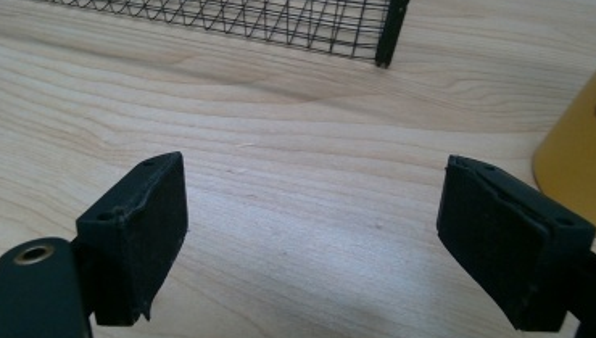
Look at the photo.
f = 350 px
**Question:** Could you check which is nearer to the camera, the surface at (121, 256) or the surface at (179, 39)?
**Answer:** the surface at (121, 256)

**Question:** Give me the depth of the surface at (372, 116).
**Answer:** 7.1 inches

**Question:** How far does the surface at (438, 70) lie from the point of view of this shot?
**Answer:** 8.0 inches

